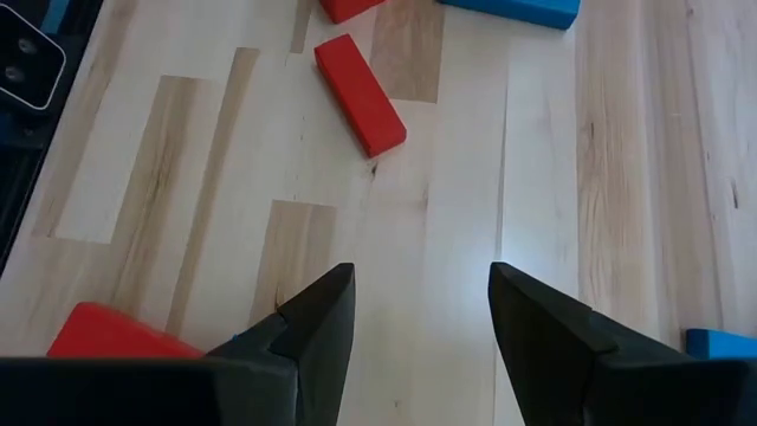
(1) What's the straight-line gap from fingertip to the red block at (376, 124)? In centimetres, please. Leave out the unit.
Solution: 13.2
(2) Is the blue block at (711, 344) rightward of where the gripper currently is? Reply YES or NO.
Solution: YES
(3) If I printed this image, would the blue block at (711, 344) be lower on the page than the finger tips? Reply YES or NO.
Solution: YES
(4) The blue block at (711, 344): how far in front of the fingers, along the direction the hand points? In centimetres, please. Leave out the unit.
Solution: 5.9
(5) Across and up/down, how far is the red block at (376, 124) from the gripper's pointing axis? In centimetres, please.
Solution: left 1.5 / up 2.7
